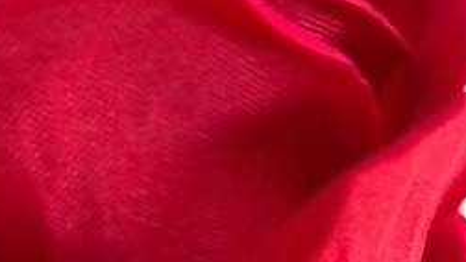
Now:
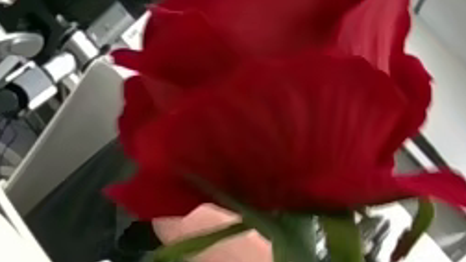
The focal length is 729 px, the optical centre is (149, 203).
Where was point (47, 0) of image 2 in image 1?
out of view
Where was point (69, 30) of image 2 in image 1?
out of view
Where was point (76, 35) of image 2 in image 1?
out of view
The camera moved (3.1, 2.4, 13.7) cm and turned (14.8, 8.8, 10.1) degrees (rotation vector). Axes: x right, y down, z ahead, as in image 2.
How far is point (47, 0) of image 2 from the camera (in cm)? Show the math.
In image 1: out of view, so can't triangulate
Depth ~ 217.2 cm
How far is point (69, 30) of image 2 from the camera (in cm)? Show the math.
In image 1: out of view, so can't triangulate
Depth ~ 219.1 cm
